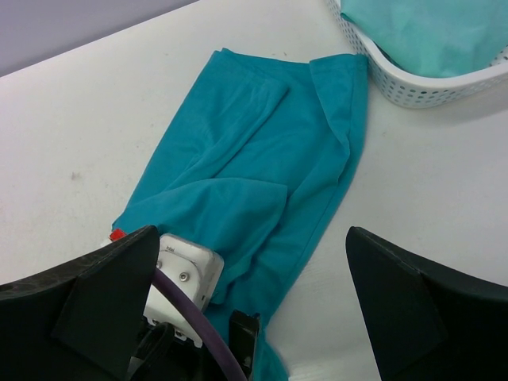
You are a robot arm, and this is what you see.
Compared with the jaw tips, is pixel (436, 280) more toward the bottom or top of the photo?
Bottom.
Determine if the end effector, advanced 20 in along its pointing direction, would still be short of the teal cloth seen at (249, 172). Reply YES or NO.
NO.
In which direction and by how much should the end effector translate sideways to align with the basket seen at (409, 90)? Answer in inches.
7.1 in to the right.
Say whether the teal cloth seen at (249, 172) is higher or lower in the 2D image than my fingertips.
Higher.
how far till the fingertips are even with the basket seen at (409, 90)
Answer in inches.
9.0 in.
